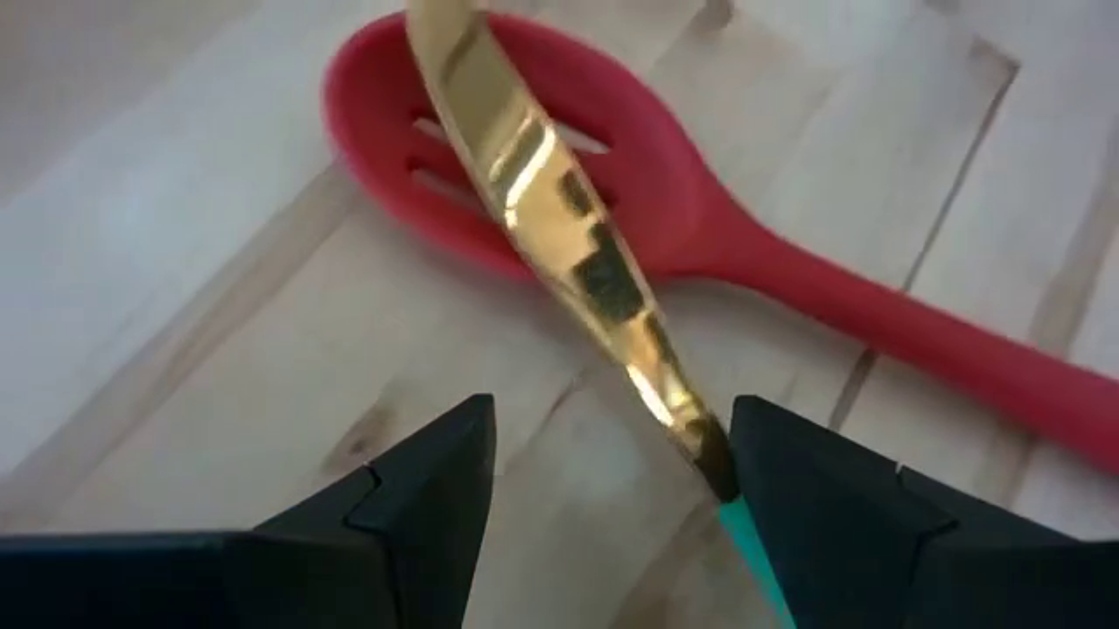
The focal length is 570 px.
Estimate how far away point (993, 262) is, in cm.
14.6
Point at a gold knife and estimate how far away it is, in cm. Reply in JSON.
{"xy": [560, 208], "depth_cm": 11.0}
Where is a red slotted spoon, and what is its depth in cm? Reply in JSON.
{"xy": [789, 278], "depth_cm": 12.1}
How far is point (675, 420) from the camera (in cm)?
10.9
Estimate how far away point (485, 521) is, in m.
0.10
